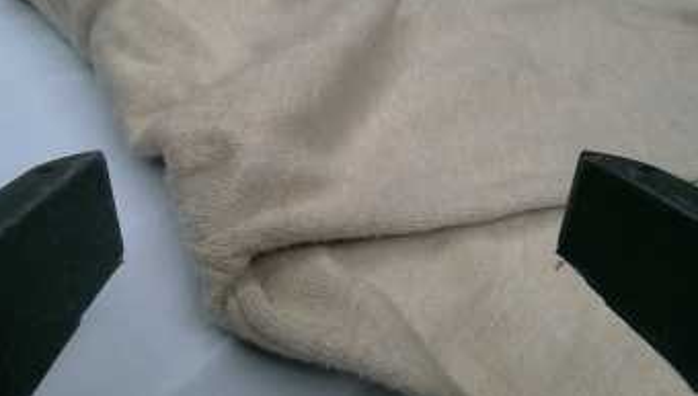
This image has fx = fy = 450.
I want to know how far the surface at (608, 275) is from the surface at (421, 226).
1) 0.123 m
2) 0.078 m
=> 2
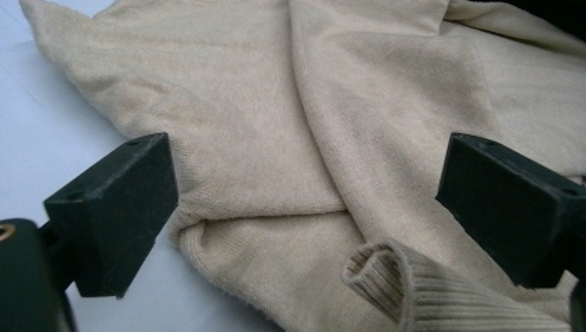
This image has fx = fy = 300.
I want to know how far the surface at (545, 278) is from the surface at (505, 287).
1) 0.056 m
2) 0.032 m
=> 1
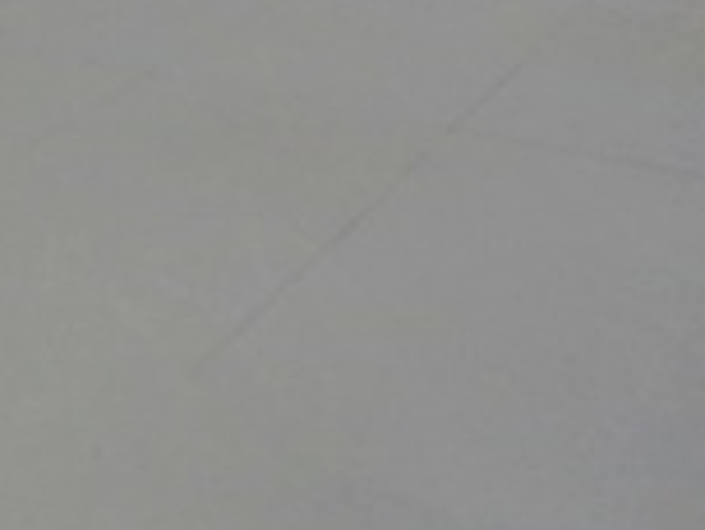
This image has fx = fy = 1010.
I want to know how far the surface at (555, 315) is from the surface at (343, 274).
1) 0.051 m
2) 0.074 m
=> 1
